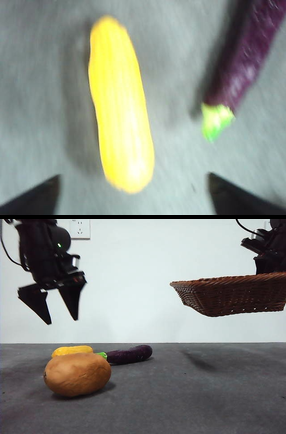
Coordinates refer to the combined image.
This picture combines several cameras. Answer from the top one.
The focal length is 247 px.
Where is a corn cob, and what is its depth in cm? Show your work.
Position in the image: (120, 139)
Opposite edges: (95, 108), (145, 100)
Size in pixels = sqrt((145 - 95)^2 + (108 - 100)^2) = 51 px
Actual size ≈ 4.1 cm
Depth = focal length * actual size / size in pixels = 247 * 4.1 / 51 = 19.9 cm
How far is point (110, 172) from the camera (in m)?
0.192
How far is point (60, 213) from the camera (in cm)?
24.4
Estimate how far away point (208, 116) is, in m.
0.222
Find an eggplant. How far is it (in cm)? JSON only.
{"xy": [248, 57], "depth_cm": 21.1}
